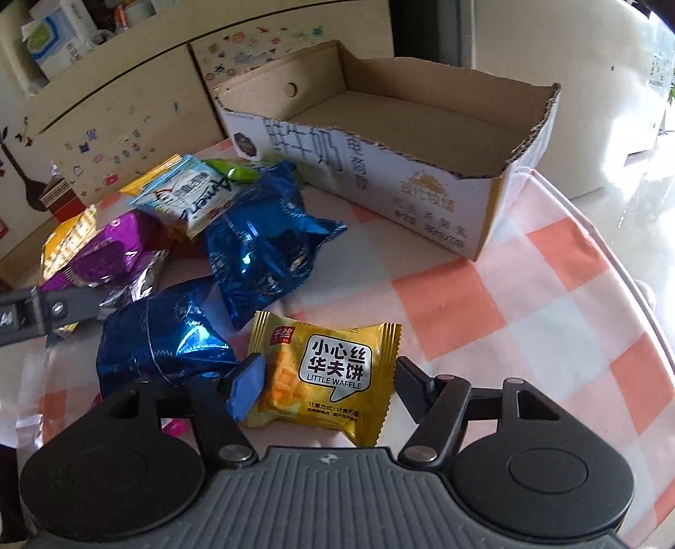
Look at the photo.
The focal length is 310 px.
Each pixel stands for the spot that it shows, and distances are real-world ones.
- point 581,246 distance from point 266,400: 237 mm
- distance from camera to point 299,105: 337 mm
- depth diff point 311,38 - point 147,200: 108 mm
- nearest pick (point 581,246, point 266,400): Point 266,400
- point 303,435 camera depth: 149 mm
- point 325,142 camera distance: 202 mm
